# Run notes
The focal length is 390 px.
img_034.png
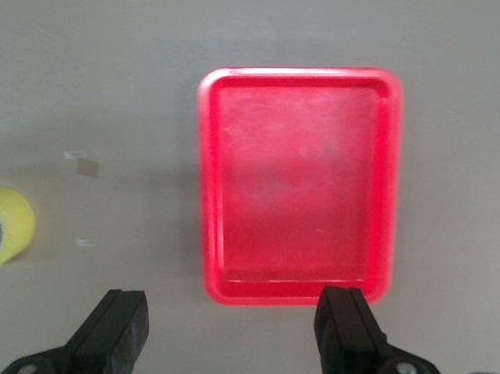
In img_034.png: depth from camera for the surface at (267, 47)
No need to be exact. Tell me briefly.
The surface at (267, 47) is at a depth of 51 centimetres.
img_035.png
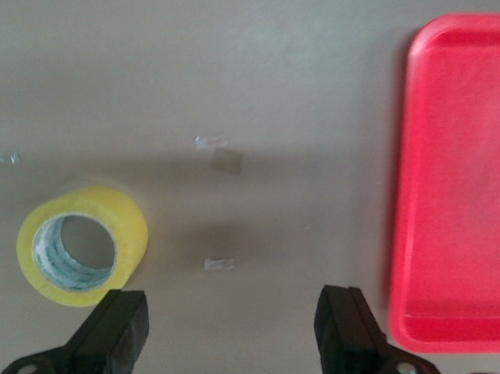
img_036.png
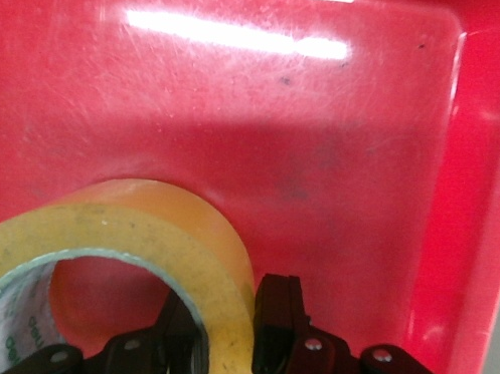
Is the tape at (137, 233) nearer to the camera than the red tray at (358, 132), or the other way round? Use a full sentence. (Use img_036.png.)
Between the tape at (137, 233) and the red tray at (358, 132), the nearer to the camera turns out to be the tape.
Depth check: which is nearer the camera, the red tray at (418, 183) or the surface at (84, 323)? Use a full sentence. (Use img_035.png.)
Of the red tray at (418, 183) and the surface at (84, 323), the camera is closer to the surface at (84, 323).
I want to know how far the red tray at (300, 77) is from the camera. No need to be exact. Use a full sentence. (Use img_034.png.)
The z-distance from the camera to the red tray at (300, 77) is 50 centimetres.
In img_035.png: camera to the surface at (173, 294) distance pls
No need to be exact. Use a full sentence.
The camera's distance to the surface at (173, 294) comes out to 42 centimetres.
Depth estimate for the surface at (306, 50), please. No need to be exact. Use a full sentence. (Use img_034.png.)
In camera coordinates, the surface at (306, 50) has a depth of 51 centimetres.
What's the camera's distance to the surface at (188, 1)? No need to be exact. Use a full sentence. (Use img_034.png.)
The camera's distance to the surface at (188, 1) comes out to 50 centimetres.
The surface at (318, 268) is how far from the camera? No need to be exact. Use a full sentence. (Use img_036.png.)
Along the camera's viewing axis, the surface at (318, 268) is 18 centimetres out.
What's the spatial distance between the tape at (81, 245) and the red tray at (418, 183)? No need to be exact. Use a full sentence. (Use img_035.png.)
The straight-line distance between the tape at (81, 245) and the red tray at (418, 183) is 35 centimetres.
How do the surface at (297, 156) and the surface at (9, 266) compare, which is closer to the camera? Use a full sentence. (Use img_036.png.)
The surface at (297, 156) and the surface at (9, 266) differ in depth, and the closer of them is the surface at (9, 266).
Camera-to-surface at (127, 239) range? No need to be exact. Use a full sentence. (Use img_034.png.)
Along the camera's viewing axis, the surface at (127, 239) is 58 centimetres out.
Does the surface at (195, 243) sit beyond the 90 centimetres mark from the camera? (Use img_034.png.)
Nope
